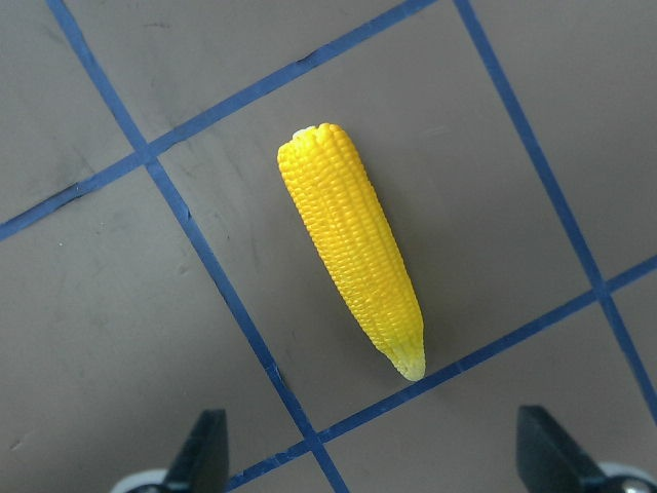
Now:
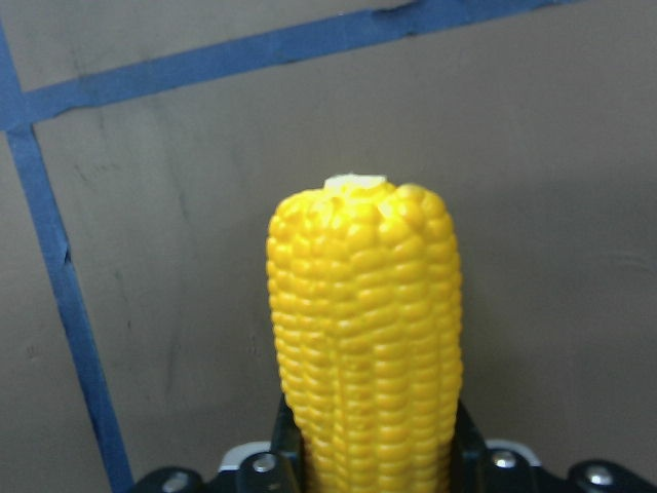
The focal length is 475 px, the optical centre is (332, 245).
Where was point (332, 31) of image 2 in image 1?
[281, 75]
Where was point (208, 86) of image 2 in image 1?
[235, 114]
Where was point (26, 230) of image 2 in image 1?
[165, 209]
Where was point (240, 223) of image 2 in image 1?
[267, 171]
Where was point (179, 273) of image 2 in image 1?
[245, 204]
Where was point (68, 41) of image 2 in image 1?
[164, 114]
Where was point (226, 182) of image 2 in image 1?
[255, 154]
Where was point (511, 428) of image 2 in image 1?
[418, 224]
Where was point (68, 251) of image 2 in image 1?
[188, 212]
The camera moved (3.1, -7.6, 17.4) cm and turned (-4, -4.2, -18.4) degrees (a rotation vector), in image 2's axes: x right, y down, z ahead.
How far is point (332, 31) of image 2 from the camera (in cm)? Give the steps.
Match in image 1: (281, 75)
Lens distortion: small
Without the rotation = (281, 75) rotated by (4, 4.2, 18.4) degrees = (378, 35)
Disparity in x = 378 - 332 = 46 px
Pixels from centre = 378 - 332 = 46 px
Depth = (focal length * move right - pixels from centre * move ahead) / disparity = (475 * 3.1 - 46 * 17.4) / 46 = (1472.5 - 800.4) / 46 = 672.1 / 46 = 14.6 cm
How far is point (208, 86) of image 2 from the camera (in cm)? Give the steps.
Match in image 1: (235, 114)
Lens distortion: small
Without the rotation = (235, 114) rotated by (4, 4.2, 18.4) degrees = (320, 60)
Disparity in x = 320 - 208 = 112 px
Pixels from centre = 320 - 332 = -12 px
Depth = (focal length * move right - pixels from centre * move ahead) / disparity = (475 * 3.1 - (-12) * 17.4) / 112 = (1472.5 - (-208.8)) / 112 = 1681.3 / 112 = 15.0 cm
